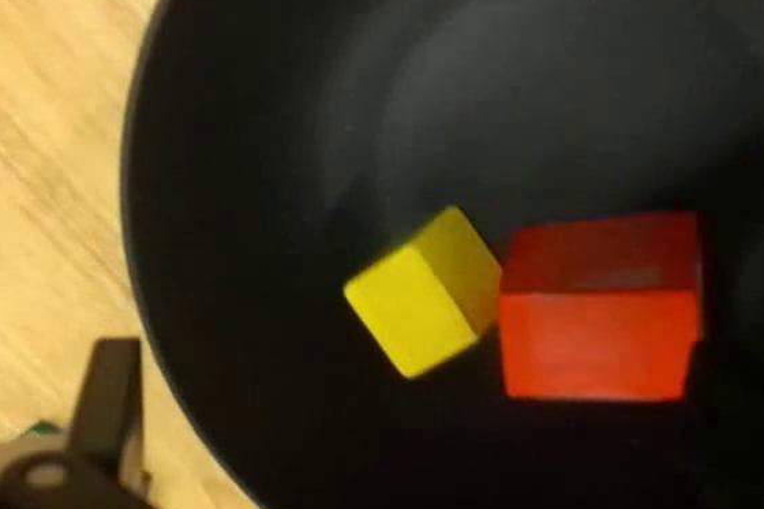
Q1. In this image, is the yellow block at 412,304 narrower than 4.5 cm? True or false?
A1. true

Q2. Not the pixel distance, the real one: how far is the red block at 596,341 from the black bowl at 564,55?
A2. 6.6 cm

